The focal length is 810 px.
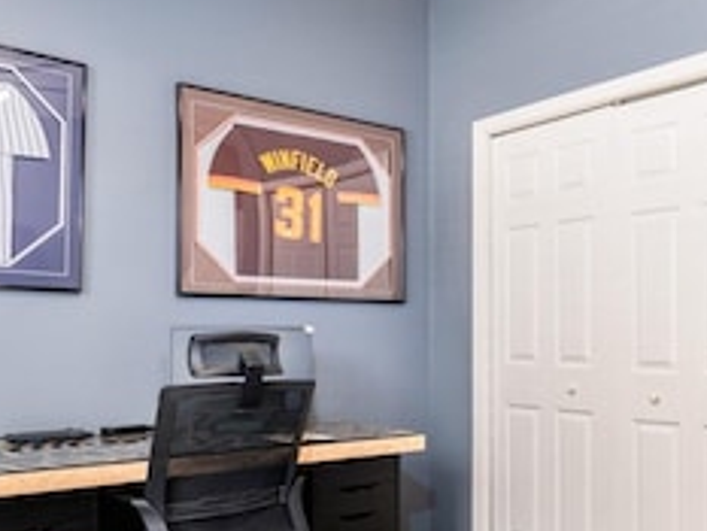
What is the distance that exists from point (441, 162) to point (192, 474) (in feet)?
6.61

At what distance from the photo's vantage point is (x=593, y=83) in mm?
3234

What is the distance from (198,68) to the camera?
11.9 feet

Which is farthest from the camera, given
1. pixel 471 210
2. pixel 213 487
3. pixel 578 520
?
pixel 471 210

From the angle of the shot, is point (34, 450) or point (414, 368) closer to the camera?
point (34, 450)

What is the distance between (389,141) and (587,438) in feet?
5.61

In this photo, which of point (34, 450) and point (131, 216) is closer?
point (34, 450)

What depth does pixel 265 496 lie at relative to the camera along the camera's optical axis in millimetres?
2823

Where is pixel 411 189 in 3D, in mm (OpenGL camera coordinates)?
(314, 357, -4084)

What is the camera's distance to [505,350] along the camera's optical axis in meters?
3.67

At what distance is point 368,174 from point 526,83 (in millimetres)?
852

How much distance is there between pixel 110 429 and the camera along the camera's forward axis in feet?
10.9

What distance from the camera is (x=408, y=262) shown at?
159 inches

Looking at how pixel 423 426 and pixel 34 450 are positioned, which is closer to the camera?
pixel 34 450

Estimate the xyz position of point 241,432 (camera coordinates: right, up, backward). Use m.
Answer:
(-0.32, -0.53, -2.68)

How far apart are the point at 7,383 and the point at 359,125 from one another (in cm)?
176

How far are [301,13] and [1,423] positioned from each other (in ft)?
6.67

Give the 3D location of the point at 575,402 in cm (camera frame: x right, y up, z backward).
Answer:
(93, -57, -327)

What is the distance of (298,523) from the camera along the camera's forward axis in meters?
2.85

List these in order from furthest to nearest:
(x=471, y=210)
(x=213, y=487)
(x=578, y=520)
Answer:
(x=471, y=210) → (x=578, y=520) → (x=213, y=487)

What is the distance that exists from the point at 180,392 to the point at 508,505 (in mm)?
1723

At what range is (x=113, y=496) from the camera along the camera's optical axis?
3.00 meters

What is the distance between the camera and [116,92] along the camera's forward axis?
11.4 feet
